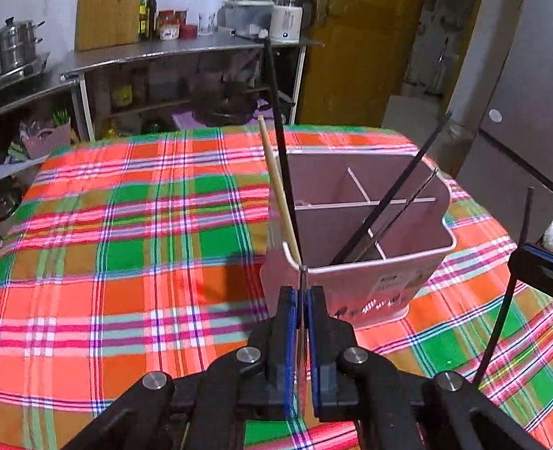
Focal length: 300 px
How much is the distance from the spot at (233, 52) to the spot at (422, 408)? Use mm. Roughly 1671 millimetres
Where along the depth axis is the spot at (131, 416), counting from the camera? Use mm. Roughly 58 millimetres
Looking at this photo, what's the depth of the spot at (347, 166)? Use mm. Roughly 257 millimetres
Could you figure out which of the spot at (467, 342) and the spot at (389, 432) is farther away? The spot at (467, 342)
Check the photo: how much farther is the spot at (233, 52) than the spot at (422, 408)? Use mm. Roughly 1344 millimetres
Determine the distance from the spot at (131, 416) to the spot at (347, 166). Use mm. Roughly 243 millimetres
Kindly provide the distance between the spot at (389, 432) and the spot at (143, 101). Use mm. Roughly 1605 millimetres
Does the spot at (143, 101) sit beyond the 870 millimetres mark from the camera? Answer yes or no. Yes
